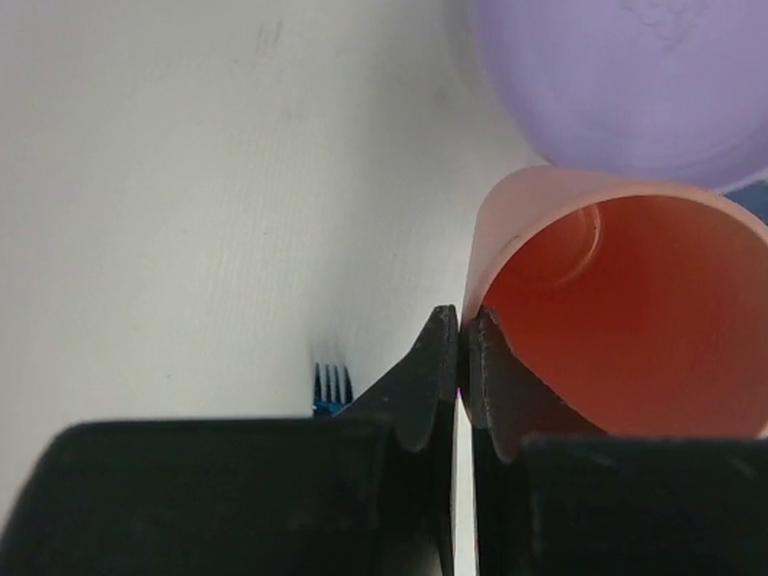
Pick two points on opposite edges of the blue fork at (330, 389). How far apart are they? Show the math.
True span ~ 2.2 cm
Endpoints: (314, 389), (351, 391)
Apparent span = sqrt((351 - 314)**2 + (391 - 389)**2) = 37 px
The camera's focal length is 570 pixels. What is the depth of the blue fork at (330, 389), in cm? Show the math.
Distance from the camera = focal length * true span / apparent span = 570 * 2.2 / 37 = 33.9 cm
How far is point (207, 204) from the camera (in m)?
0.303
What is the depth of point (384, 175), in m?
0.301
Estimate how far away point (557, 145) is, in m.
0.298
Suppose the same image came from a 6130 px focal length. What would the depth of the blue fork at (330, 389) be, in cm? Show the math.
Distance from the camera = focal length * true span / apparent span = 6130 * 2.2 / 37 = 364.5 cm
